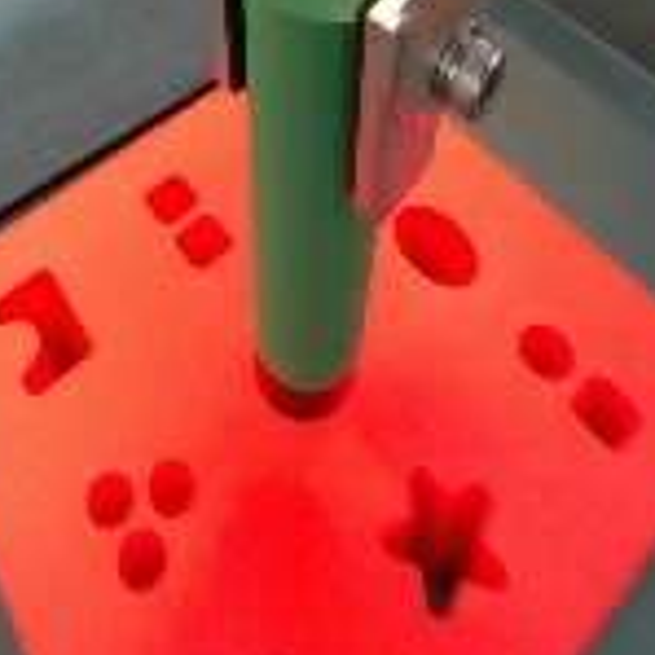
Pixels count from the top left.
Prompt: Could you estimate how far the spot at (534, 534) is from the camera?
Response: Roughly 21.9 cm.

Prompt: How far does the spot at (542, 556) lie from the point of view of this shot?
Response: Depth: 21.6 cm.

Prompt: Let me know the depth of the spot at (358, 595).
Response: 20.9 cm or so.

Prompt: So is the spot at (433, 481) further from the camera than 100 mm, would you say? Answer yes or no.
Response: yes

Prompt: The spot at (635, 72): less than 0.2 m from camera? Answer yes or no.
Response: no

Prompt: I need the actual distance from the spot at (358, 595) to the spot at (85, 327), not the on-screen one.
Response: approx 12.3 cm

